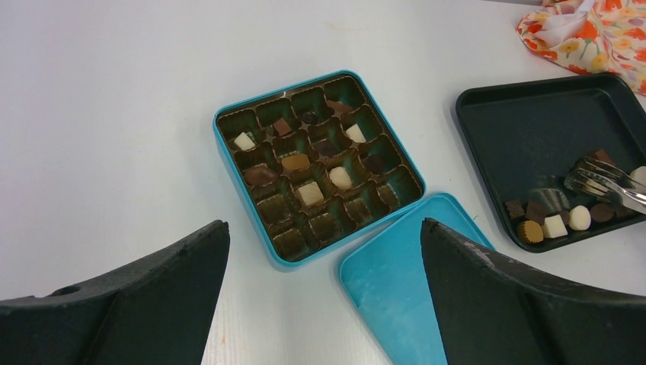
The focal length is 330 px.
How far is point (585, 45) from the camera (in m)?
0.51
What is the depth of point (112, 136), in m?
0.37
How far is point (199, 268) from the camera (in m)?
0.11
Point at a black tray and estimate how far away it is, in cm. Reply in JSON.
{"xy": [535, 123], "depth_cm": 50.2}
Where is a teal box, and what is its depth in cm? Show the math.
Pixel: (292, 122)
Endpoints: (283, 88), (356, 238)
Span in pixels = √((356 − 283)² + (238 − 88)²) = 167 px
Real span ≈ 18.2 cm
Depth = focal length × real span ÷ span in pixels = 330 × 18.2 ÷ 167 = 36.0 cm
